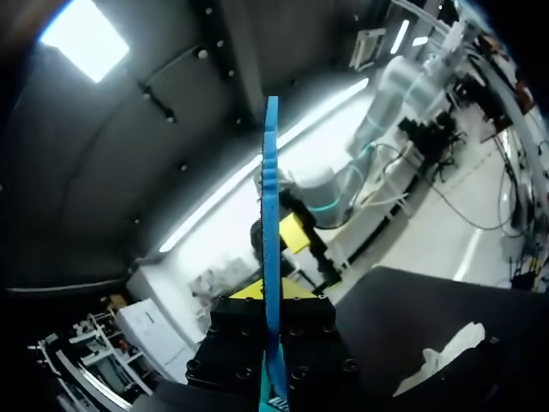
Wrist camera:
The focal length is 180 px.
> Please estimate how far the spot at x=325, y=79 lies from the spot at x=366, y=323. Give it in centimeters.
441.1 centimeters
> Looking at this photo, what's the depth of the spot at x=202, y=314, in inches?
114.1 inches
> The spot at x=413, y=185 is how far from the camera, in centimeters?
307.4 centimeters
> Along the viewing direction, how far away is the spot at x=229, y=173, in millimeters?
2871 millimeters
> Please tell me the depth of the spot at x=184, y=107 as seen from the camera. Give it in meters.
1.876 meters
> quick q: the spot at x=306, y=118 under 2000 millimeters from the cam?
no
